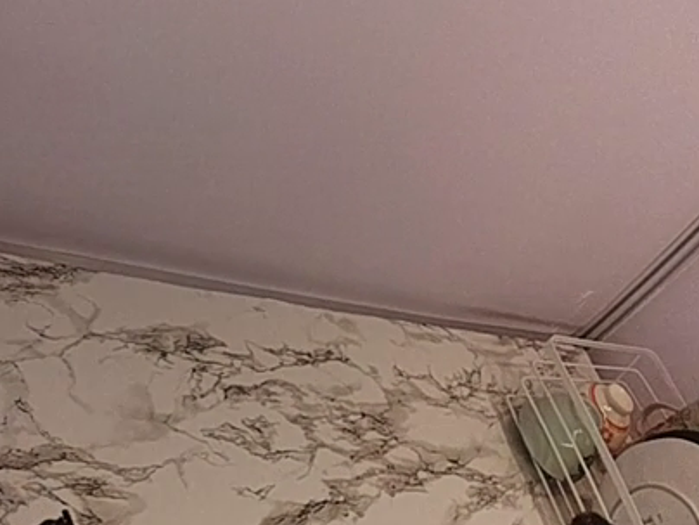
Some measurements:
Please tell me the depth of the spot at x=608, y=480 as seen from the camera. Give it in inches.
21.7 inches
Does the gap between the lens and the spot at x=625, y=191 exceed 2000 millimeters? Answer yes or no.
no
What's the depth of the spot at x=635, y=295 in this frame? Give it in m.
0.910 meters
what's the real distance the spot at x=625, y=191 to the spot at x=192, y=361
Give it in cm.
57.6 centimeters
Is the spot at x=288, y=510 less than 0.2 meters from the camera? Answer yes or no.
no
